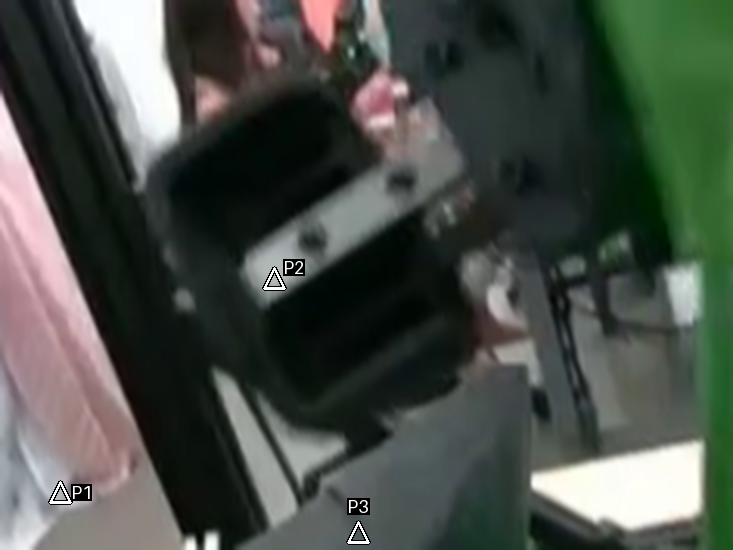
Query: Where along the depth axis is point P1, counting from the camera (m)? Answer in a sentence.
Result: It's about 3.274 metres away.
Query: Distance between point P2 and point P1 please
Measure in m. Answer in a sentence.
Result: That's roughly 3.266 metres.
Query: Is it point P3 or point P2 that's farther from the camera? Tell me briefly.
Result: Point P2, I'd say.
